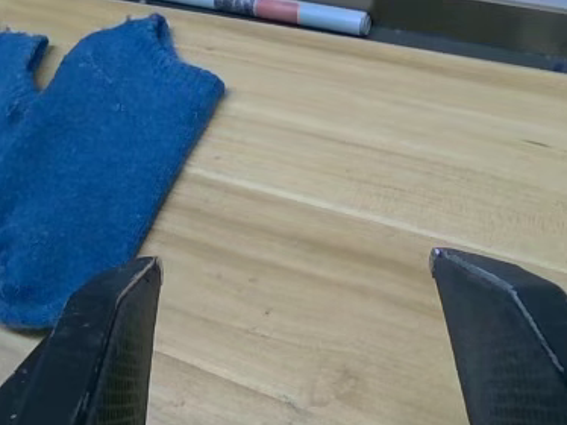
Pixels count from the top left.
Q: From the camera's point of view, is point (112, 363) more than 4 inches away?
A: no
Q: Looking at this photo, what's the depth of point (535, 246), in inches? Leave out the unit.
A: 9.3
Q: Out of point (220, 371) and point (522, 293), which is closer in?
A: point (522, 293)
